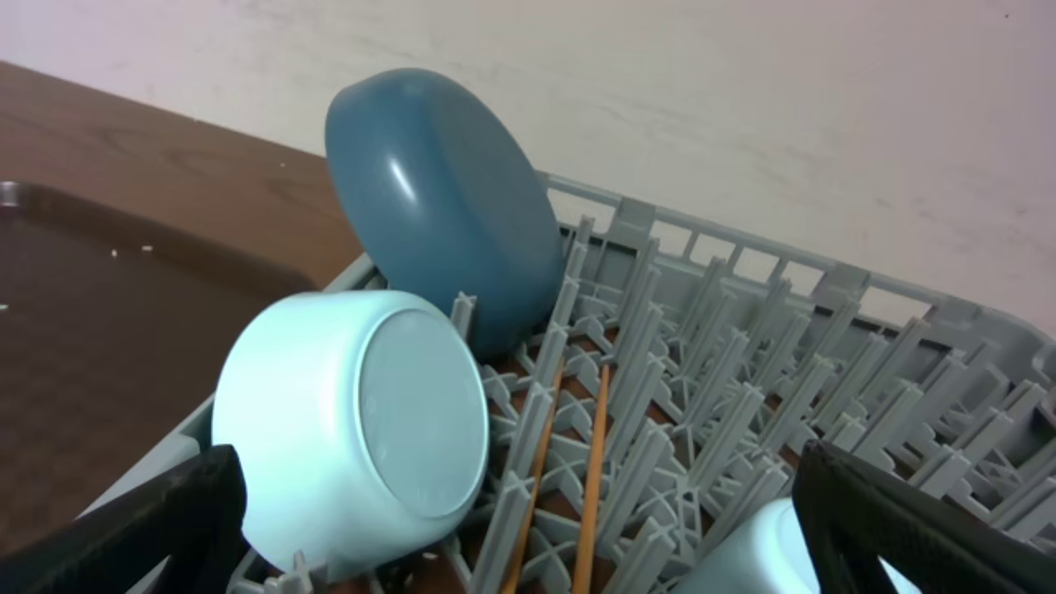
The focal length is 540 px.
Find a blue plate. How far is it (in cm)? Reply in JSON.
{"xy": [441, 195], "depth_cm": 28.5}
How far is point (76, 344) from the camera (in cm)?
30.8
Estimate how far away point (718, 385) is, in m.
0.338
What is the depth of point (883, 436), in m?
0.331
